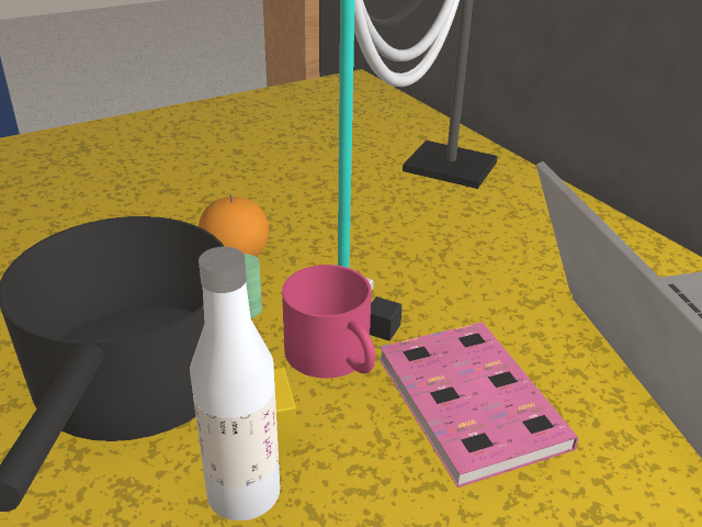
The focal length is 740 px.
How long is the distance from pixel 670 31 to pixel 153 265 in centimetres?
66.3

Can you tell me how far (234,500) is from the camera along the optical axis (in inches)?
22.89

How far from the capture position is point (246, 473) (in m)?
0.57

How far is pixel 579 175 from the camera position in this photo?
1.07 m

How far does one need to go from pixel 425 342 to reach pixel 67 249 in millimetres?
369

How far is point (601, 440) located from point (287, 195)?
0.55 m

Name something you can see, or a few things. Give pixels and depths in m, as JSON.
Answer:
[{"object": "laptop", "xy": [701, 365], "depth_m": 0.549}, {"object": "cube", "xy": [384, 318], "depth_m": 0.768}, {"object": "bottle", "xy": [234, 394], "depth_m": 0.519}, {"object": "mug", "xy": [327, 335], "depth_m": 0.703}]

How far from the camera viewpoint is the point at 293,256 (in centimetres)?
91.4

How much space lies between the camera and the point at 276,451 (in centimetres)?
58.8

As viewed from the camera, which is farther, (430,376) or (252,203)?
(252,203)

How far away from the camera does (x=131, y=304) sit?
813 millimetres

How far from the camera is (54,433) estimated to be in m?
0.50

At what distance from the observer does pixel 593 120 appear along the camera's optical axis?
1.02 m

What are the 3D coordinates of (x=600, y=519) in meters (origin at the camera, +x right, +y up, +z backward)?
(0.204, -0.210, -0.598)

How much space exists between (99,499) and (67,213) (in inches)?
19.16

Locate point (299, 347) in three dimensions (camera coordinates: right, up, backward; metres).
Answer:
(-0.049, -0.082, -0.722)

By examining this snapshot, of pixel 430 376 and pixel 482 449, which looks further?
pixel 430 376

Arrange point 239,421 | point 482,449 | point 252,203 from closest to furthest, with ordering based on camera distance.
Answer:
1. point 239,421
2. point 482,449
3. point 252,203
